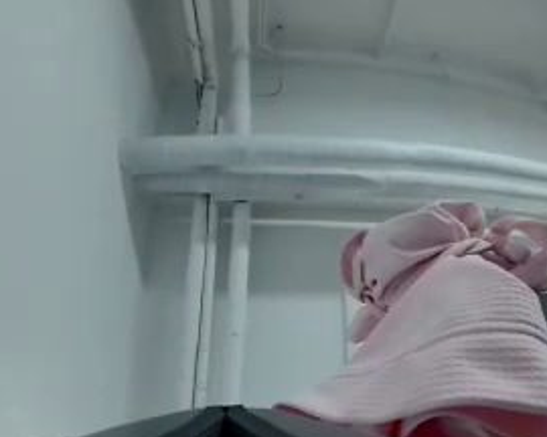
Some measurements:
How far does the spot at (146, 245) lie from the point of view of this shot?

The depth is 1.699 metres.

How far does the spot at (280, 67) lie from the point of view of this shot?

The depth is 2.361 metres.

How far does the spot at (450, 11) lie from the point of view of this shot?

The depth is 1.911 metres.

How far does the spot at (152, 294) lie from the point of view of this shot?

The depth is 1.598 metres.

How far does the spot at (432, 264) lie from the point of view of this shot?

The depth is 0.250 metres.

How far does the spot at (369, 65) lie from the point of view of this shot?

The depth is 2.383 metres.

